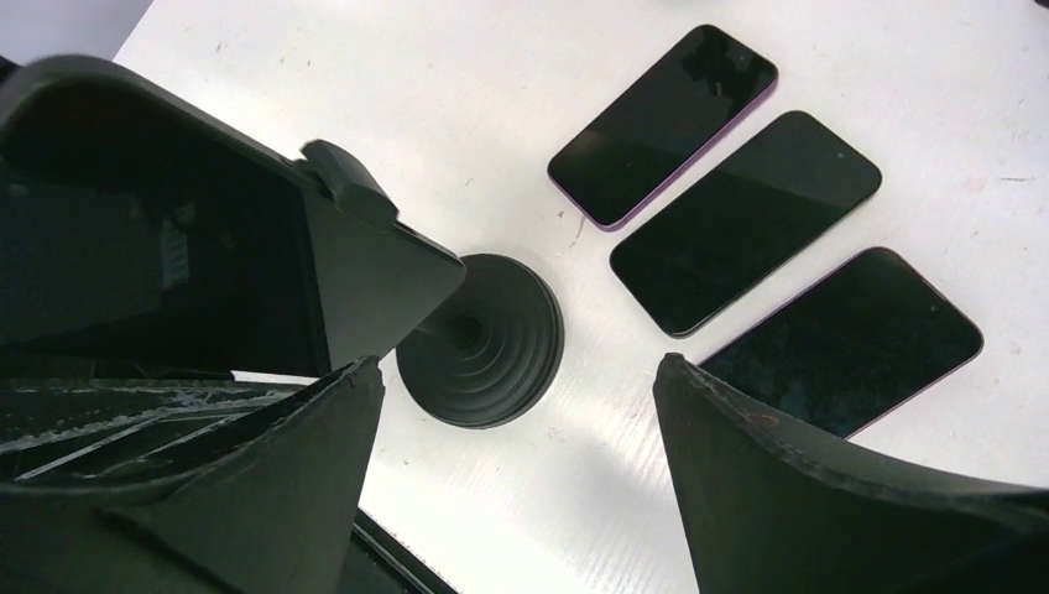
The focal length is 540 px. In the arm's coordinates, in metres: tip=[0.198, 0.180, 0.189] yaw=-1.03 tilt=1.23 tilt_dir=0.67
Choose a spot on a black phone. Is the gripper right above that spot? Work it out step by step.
Black phone: pixel (865, 340)
Going straight down, the gripper lands at: (628, 423)
Gap right in the image ~ 0.124 m
Gap up in the image ~ 0.035 m
Image right, in the arm's axes = (cos(yaw), sin(yaw)) = (cos(-1.03), sin(-1.03)) = (0.515, -0.857)
Image up, in the arm's axes = (-sin(yaw), cos(yaw)) = (0.857, 0.515)
Move = gap right * image right + gap up * image up = 0.124 * (0.515, -0.857) + 0.035 * (0.857, 0.515) = (0.094, -0.088) m
New position = tip + move = (0.198, 0.180) + (0.094, -0.088) = (0.292, 0.092) m
Distance to move = sqrt(0.094**2 + (-0.088)**2) = 0.129 m
Lined up (within 0.02 m)? 0.129 >= 0.02, so no
